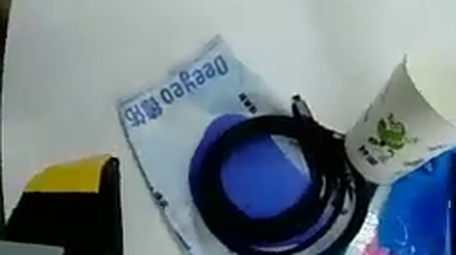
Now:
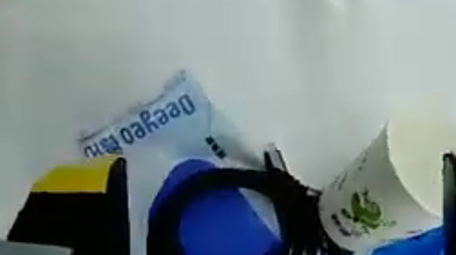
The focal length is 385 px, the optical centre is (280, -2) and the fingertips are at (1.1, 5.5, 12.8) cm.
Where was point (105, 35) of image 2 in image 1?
[138, 10]
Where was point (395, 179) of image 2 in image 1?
[417, 95]
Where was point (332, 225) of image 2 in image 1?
[359, 157]
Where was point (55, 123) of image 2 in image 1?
[93, 90]
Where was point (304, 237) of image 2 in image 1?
[334, 174]
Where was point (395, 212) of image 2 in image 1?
[418, 129]
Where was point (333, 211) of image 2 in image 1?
[360, 143]
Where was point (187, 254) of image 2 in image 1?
[229, 199]
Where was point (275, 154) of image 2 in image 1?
[301, 104]
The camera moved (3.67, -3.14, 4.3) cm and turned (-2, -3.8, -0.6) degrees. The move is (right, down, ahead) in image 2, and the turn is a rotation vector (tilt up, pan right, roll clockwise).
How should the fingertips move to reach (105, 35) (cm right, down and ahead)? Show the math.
In image 1: (138, 10)
Lens distortion: too large to triangulate
Depth by eye: about 28.9 cm
Right of the camera: about -14.2 cm
Down from the camera: about 3.0 cm
From the fingertips = (right, down, depth) - fingertips = (-14.2, 3.0, 28.9) - (1.1, 5.5, 12.8) = (-15.3, -2.5, 16.1) cm
Between the fingers? no
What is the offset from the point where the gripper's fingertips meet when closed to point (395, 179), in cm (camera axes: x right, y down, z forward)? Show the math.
In image 1: (417, 95)
Lens distortion: too large to triangulate
Depth by eye: about 14.7 cm
Right of the camera: about 4.9 cm
Down from the camera: about 7.8 cm
From the fingertips = (right, down, depth) - fingertips = (4.9, 7.8, 14.7) - (1.1, 5.5, 12.8) = (3.8, 2.3, 1.9) cm
Between the fingers? no
